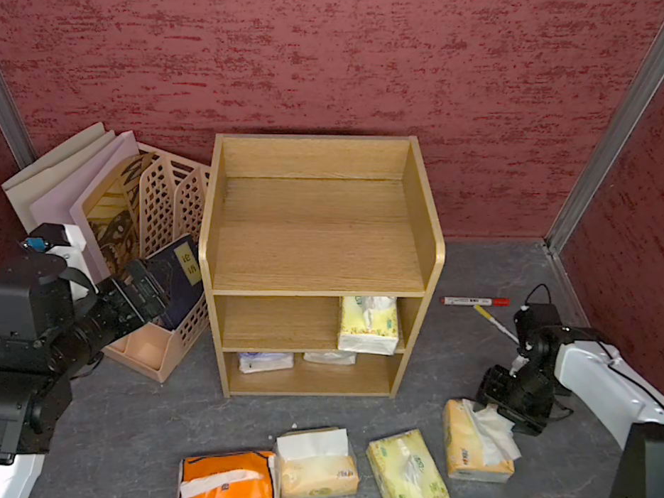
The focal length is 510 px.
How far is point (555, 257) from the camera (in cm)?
127.5
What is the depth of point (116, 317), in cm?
56.5
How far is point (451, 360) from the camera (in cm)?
103.6
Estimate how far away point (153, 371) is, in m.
0.961
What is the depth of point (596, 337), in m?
0.654
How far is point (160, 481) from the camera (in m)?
0.875
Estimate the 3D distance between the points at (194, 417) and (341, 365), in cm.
29.1
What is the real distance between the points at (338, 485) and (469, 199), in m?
0.717
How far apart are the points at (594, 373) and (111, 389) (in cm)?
80.1
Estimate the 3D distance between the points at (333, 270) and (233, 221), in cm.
18.0
